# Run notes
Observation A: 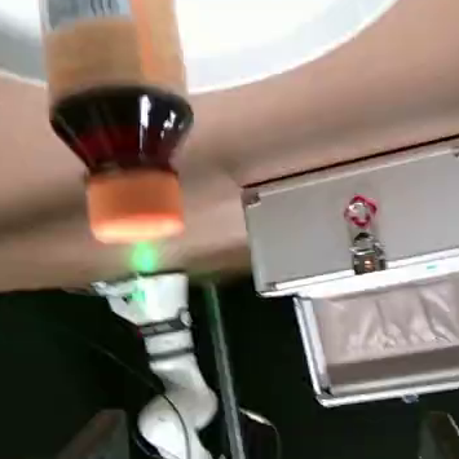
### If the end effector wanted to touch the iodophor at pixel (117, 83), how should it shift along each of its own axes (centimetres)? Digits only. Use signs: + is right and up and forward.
-5, +10, +0

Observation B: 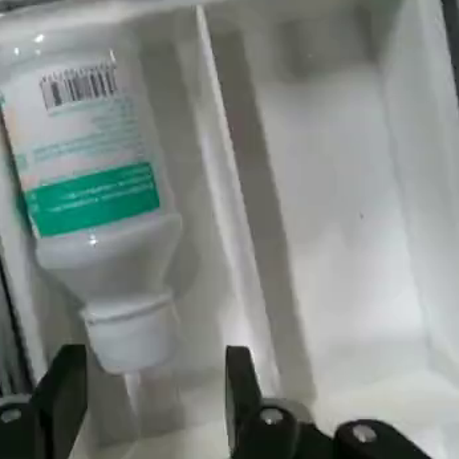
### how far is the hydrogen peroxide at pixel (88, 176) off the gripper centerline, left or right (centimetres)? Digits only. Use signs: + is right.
-2

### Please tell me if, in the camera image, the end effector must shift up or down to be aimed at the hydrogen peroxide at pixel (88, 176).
up

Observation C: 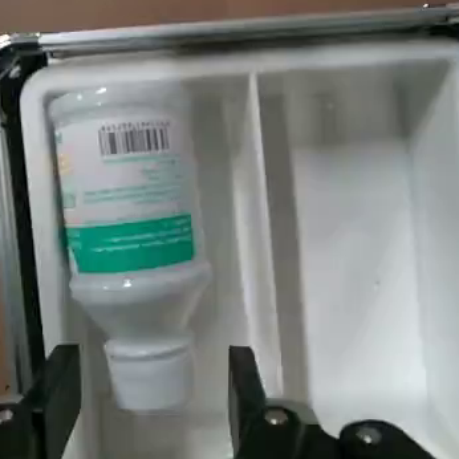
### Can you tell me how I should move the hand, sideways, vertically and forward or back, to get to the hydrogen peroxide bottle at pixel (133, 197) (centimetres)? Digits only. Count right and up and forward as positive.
-1, +5, +0

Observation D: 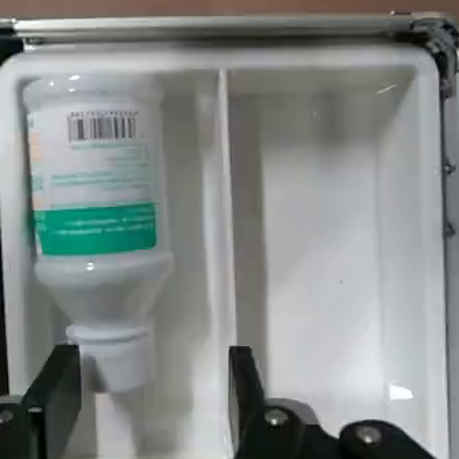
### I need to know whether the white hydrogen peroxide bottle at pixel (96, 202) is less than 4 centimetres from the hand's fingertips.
no

